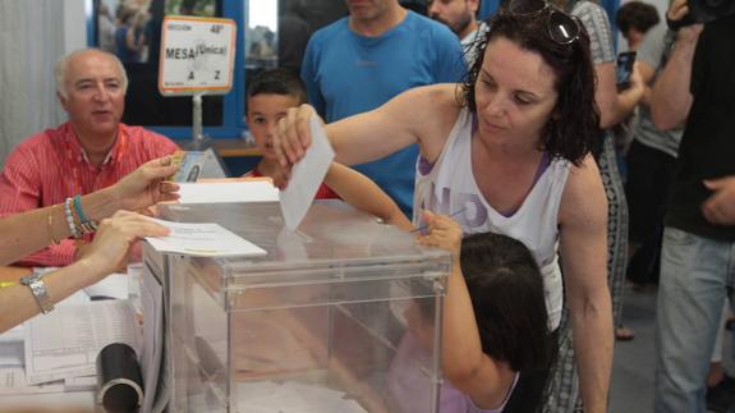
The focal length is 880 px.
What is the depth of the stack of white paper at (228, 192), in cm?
148.5
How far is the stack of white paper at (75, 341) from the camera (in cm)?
149.7
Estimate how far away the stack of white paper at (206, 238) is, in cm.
99.4
